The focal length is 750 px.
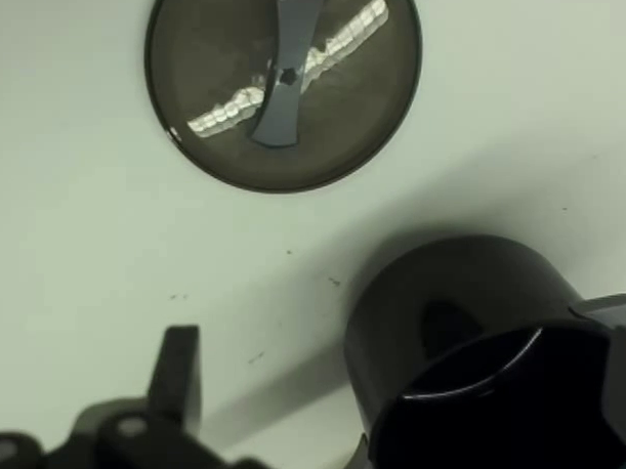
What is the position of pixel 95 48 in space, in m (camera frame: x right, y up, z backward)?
(-0.087, 0.075, -0.298)

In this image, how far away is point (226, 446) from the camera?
1.323ft

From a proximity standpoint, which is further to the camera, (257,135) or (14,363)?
(14,363)

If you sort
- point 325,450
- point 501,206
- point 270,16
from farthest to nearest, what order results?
1. point 325,450
2. point 501,206
3. point 270,16

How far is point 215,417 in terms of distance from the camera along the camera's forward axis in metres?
0.393

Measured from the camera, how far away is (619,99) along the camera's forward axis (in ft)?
1.122

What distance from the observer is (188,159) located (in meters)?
0.325

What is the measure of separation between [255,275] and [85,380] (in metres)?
0.104

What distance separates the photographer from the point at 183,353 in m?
0.138

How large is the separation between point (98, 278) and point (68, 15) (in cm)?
12.0

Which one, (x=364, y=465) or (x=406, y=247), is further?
(x=406, y=247)

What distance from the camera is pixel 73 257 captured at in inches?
13.35

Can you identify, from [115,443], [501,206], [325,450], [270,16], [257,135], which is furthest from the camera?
[325,450]

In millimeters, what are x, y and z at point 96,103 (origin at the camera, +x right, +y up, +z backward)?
(-90, 54, -308)

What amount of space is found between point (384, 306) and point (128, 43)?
0.154 meters

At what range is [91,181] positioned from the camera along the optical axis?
0.324 m

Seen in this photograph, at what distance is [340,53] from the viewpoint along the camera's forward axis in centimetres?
31.2

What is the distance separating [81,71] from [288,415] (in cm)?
20.7

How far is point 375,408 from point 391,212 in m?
0.097

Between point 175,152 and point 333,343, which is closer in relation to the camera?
point 175,152

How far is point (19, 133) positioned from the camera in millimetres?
309

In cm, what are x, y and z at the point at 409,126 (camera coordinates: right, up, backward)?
(4.1, 4.7, -33.3)

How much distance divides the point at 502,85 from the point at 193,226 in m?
0.148
